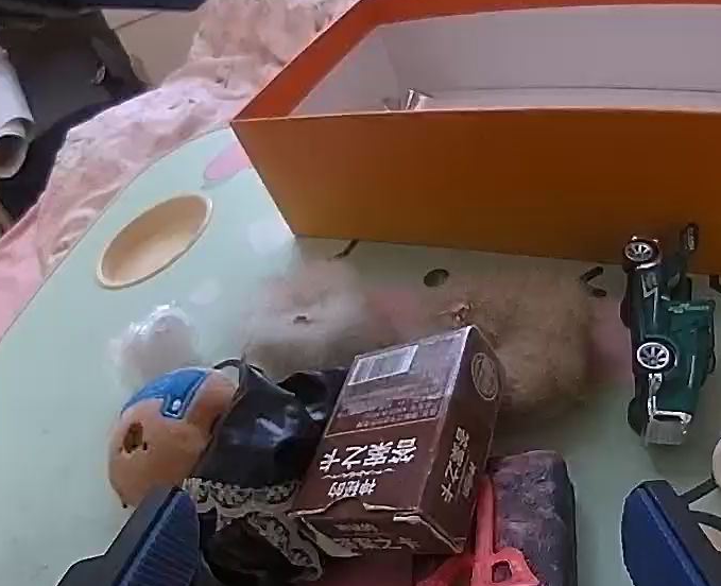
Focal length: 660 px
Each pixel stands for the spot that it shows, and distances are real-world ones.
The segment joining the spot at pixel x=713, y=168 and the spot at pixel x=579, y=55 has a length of 0.149 m.
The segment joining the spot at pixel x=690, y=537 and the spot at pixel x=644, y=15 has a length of 0.258 m.
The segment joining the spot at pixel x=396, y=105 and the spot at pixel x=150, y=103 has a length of 0.644 m.
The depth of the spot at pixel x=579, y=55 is 0.300 m.
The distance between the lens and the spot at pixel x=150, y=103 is 0.893 m.
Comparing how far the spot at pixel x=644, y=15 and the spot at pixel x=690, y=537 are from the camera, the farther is the spot at pixel x=644, y=15.
